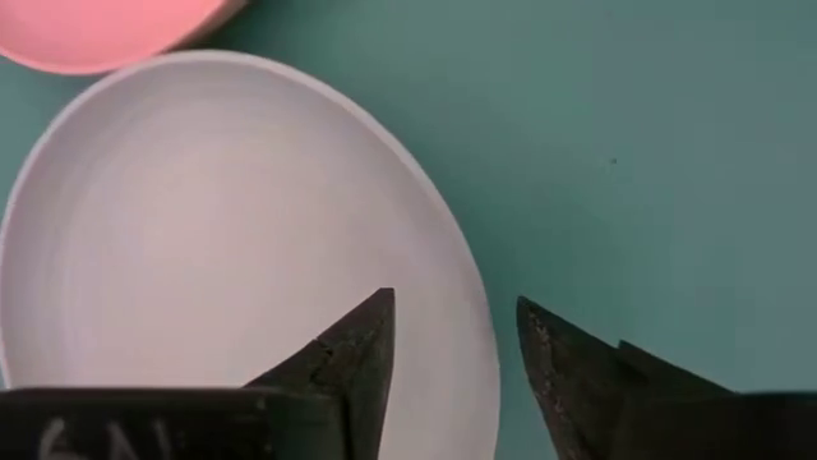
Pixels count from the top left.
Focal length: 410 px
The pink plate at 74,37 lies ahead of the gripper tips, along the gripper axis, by 0.084 m.
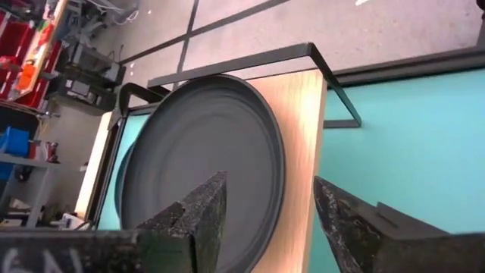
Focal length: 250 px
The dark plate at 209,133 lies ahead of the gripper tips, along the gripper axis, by 0.135 m.
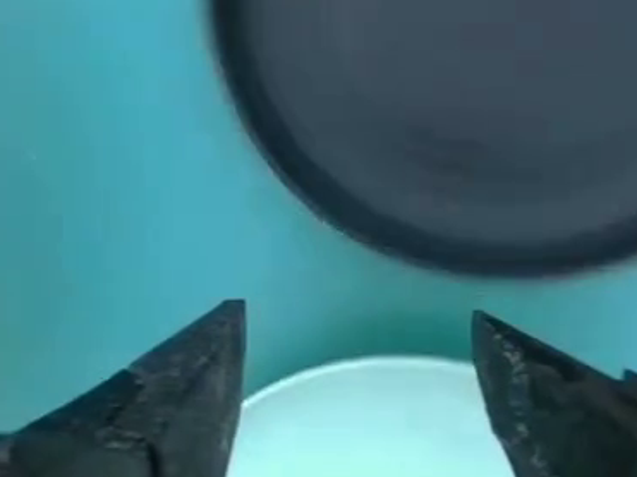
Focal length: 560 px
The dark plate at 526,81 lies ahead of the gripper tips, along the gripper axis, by 0.087 m.
